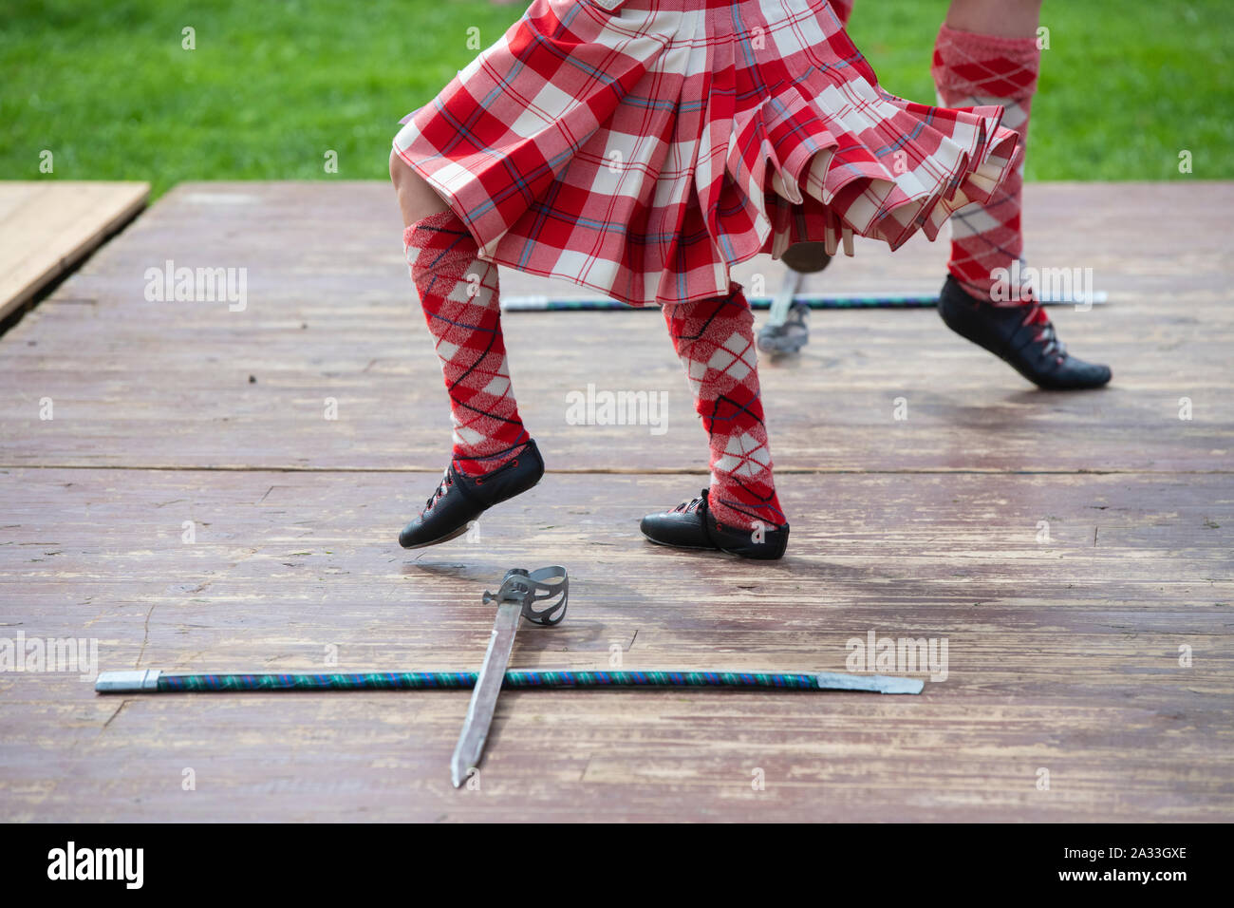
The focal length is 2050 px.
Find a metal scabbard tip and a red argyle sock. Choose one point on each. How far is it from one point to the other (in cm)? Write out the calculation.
Metal scabbard tip: pixel (868, 683), depth ~ 234.3 cm
Red argyle sock: pixel (999, 215), depth ~ 310.7 cm
Offset across the image ~ 68.8 cm
Depth offset = 310.7 - 234.3 = 76.4 cm
Distance = sqrt(offset across the image**2 + depth offset**2) = sqrt(68.8**2 + 76.4**2) = 102.8 cm
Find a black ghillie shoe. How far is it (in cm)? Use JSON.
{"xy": [1018, 340], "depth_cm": 316.6}
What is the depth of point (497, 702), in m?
2.339
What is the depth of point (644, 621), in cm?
250.0
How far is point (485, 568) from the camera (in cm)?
264.7
